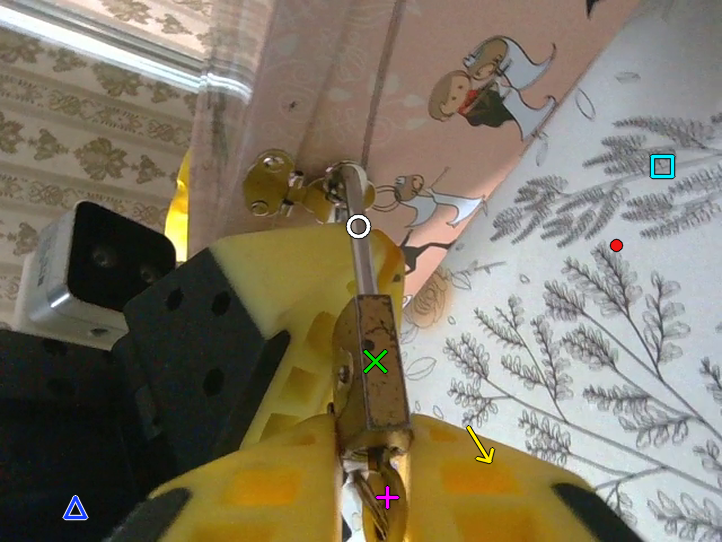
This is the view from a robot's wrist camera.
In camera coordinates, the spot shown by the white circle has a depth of 11 centimeters.
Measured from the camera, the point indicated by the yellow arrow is 7 centimeters away.
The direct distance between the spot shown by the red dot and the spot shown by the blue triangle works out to 15 centimeters.
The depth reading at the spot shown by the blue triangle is 9 centimeters.
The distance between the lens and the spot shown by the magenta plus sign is 8 centimeters.
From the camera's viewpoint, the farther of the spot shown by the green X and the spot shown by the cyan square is the spot shown by the cyan square.
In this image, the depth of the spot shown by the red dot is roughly 12 centimeters.
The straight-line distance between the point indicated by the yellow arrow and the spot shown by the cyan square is 10 centimeters.
